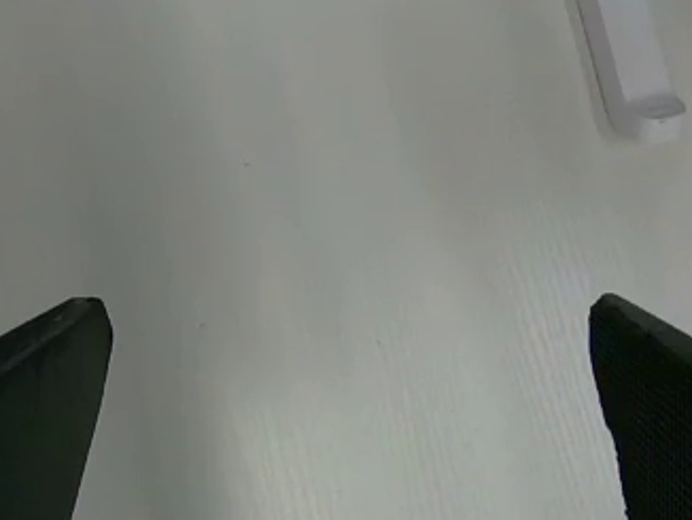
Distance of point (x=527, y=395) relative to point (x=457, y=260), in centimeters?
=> 7.7 centimeters
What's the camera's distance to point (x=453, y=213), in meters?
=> 0.420 meters
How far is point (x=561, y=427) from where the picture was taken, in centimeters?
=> 42.4 centimeters
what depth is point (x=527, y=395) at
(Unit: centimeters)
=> 42.2 centimeters
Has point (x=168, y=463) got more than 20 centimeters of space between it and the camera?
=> Yes
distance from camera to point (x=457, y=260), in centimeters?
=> 41.9 centimeters
